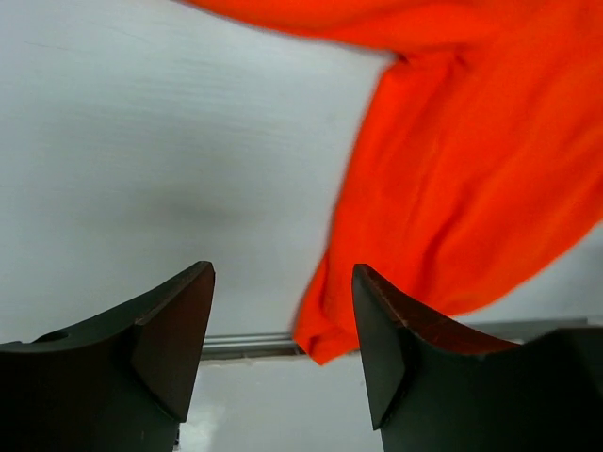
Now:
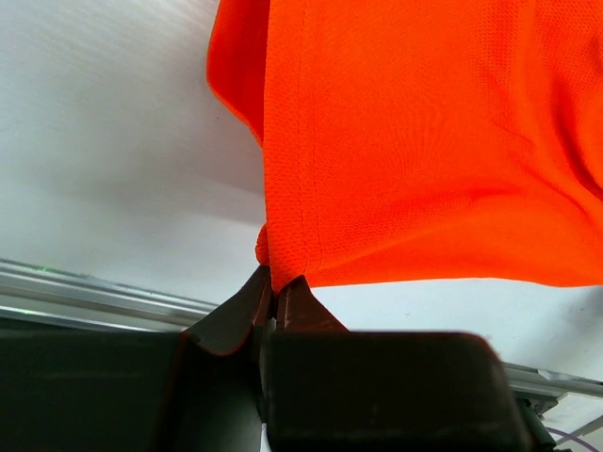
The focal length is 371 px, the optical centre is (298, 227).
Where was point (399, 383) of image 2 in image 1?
on the gripper
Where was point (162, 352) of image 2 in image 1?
on the gripper
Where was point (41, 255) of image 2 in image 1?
hidden
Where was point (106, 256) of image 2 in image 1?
hidden
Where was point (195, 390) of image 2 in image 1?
on the gripper
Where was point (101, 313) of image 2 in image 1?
hidden
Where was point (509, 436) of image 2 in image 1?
on the gripper
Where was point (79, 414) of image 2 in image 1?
on the gripper
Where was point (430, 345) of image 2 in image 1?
on the gripper
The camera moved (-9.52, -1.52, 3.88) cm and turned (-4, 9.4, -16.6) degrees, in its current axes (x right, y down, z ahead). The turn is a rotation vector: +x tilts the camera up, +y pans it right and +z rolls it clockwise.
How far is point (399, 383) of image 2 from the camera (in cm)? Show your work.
In image 1: it moves with the camera, so can't triangulate
Depth ≈ 3.1 cm
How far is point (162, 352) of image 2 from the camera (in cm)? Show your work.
In image 1: it moves with the camera, so can't triangulate
Depth ≈ 3.3 cm
